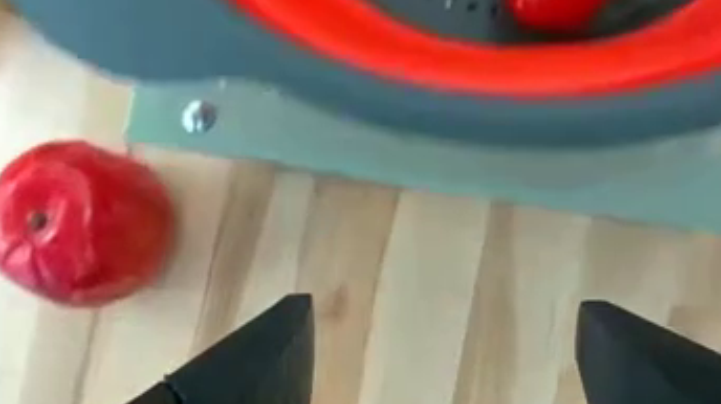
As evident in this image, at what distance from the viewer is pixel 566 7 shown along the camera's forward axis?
0.565 ft

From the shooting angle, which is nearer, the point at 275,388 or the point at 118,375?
the point at 275,388

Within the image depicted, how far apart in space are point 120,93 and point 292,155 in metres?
0.19

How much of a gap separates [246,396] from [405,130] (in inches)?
2.41

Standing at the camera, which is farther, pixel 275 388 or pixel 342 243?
pixel 342 243

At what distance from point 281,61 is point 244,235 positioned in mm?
235

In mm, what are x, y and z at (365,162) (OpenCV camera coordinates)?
(2, -12, 206)

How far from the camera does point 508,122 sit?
11.5 centimetres

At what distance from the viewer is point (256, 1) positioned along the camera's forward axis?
5.72 inches

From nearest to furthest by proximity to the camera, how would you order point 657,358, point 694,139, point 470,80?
point 657,358, point 470,80, point 694,139

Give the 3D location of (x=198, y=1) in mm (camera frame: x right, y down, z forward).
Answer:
(-30, -37, 126)

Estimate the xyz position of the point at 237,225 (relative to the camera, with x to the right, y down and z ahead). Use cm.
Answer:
(-6.2, 1.2, 35.0)

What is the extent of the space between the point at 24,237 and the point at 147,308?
8.1 centimetres

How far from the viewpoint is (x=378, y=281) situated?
33.8 centimetres

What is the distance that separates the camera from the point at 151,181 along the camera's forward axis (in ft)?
1.08

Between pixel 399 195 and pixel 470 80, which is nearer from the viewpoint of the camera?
pixel 470 80

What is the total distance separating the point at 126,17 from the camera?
128 millimetres

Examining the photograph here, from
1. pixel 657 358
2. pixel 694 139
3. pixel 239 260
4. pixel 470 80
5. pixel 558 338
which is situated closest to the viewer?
pixel 657 358

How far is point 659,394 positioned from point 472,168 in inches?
4.92

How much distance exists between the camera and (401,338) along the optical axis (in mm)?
334

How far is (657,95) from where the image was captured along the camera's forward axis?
0.11 m

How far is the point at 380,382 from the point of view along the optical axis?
1.098 ft

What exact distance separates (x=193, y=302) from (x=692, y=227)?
24.7 centimetres
